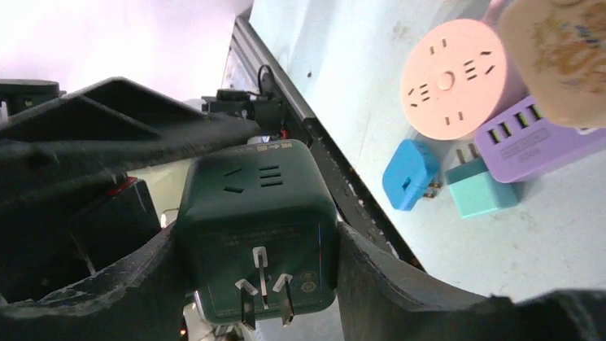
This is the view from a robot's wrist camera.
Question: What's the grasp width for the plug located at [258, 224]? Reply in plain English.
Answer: It measures about 5.2 centimetres.

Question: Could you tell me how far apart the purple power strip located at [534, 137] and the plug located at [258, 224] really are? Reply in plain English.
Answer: approx 23.3 centimetres

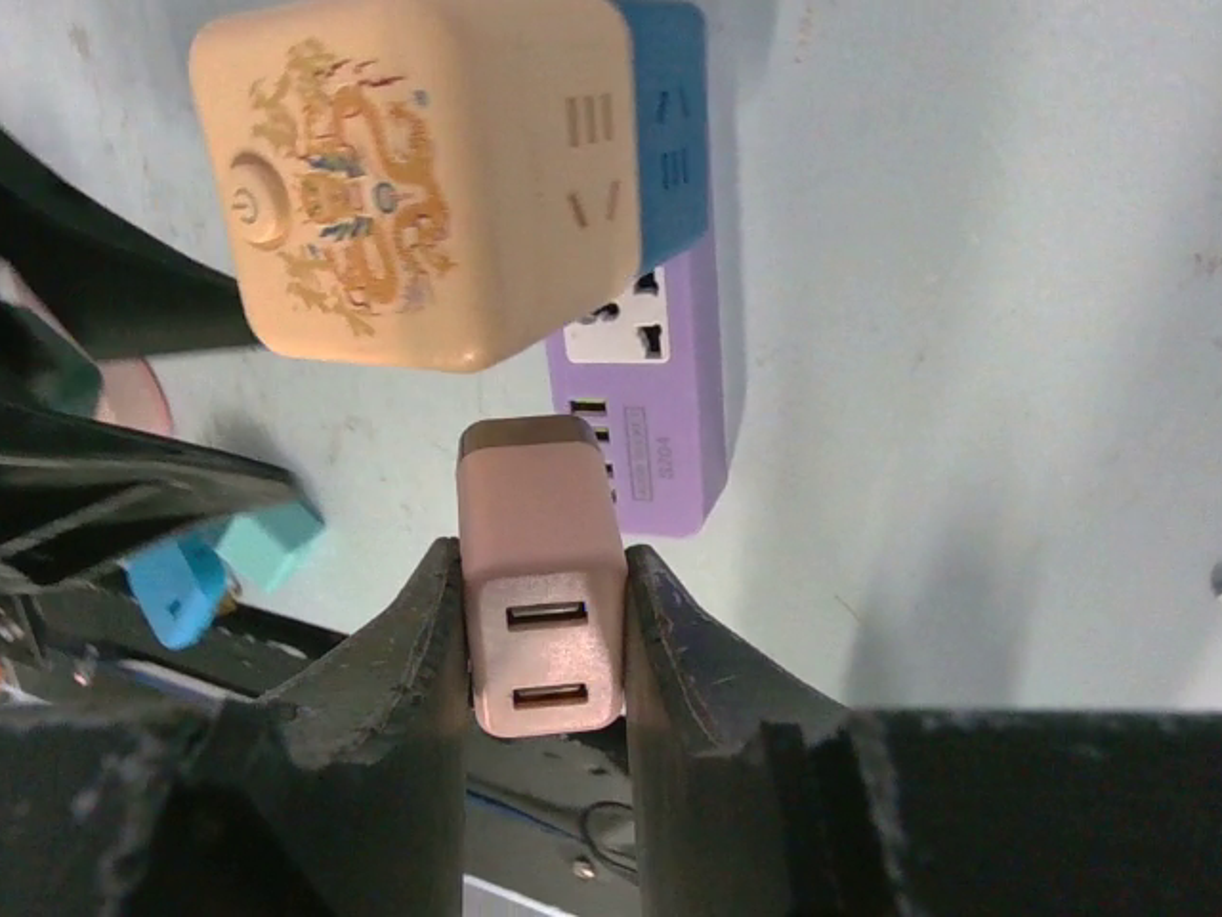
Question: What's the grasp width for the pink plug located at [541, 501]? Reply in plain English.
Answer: It measures about 2.4 centimetres.

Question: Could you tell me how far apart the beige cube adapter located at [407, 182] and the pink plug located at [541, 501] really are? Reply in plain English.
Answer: approx 5.3 centimetres

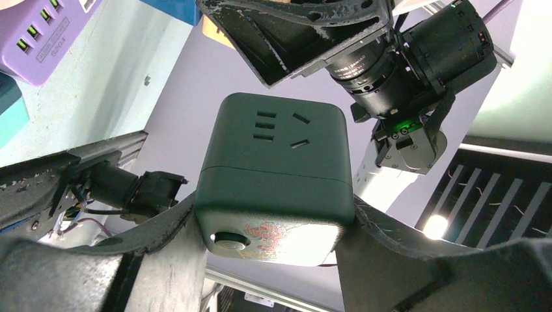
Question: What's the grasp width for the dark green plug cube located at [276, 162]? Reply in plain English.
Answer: It measures about 5.5 centimetres.

